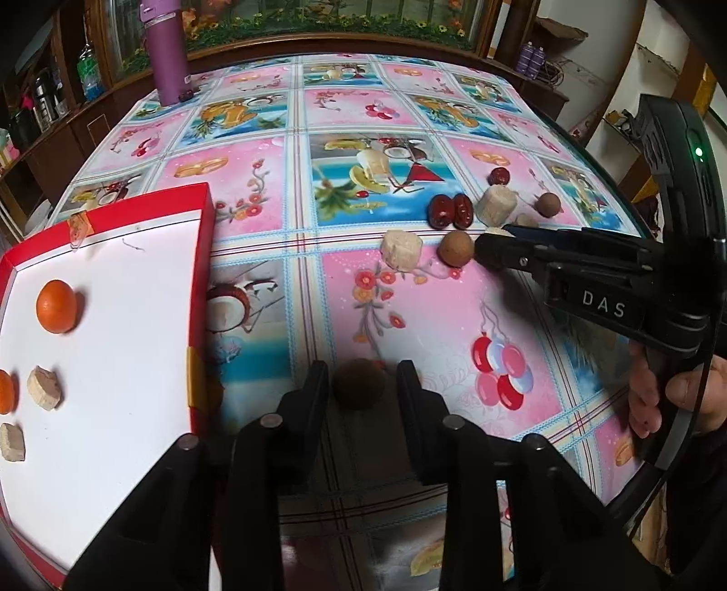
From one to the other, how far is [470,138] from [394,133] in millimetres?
94

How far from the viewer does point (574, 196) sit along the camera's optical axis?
0.24 metres

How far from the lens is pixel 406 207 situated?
185mm

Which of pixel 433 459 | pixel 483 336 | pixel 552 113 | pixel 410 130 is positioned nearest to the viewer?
pixel 433 459

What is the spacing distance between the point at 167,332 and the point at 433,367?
136 mm

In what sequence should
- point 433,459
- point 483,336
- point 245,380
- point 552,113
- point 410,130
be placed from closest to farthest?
point 433,459 → point 245,380 → point 483,336 → point 410,130 → point 552,113

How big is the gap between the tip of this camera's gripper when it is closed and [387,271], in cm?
5.8

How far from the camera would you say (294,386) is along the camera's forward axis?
0.12 m

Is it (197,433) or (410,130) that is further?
(410,130)

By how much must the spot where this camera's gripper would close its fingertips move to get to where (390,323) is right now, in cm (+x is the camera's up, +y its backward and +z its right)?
(2.3, -0.9, 1.5)

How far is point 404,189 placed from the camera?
7.65 inches

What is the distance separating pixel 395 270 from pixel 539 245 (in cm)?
8.3

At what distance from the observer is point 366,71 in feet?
1.16

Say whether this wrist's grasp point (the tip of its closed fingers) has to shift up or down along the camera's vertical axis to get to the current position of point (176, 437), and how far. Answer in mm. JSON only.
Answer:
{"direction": "down", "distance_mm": 27}

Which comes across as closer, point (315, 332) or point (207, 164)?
point (315, 332)

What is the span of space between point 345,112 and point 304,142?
0.285 feet

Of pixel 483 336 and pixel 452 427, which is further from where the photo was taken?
pixel 483 336

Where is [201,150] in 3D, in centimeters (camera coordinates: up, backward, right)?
(14.2, -20.6, -15.1)

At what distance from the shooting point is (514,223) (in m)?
0.18

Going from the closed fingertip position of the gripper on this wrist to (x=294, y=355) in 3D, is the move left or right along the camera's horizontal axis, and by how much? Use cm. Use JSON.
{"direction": "left", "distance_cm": 3.0}

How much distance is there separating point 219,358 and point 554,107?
1.82 metres

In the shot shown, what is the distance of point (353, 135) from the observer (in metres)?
0.23

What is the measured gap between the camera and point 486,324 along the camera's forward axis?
0.474 feet

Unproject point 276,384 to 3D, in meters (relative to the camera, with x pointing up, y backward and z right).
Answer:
(-0.038, -0.118, -0.038)

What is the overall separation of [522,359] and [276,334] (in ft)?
0.43

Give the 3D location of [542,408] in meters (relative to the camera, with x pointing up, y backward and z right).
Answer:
(-0.060, -0.121, 0.099)

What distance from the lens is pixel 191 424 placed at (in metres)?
0.08
